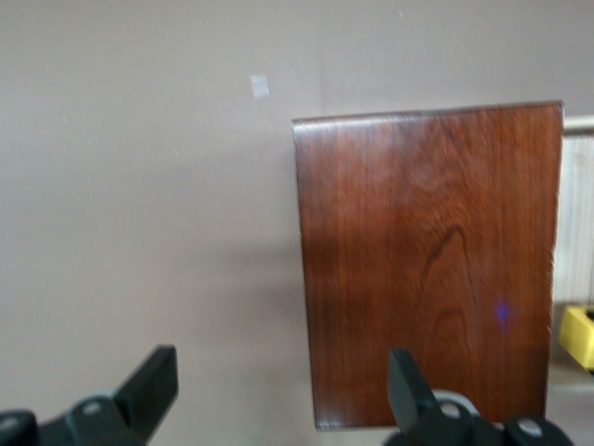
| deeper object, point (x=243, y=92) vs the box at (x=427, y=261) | point (x=243, y=92) |
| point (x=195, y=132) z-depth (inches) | 22.3 |
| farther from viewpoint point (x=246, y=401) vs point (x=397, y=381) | point (x=246, y=401) |
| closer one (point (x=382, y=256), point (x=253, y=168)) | point (x=382, y=256) |
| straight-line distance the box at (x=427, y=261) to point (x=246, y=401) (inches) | 17.9 |
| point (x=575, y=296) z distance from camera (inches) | 18.0 |
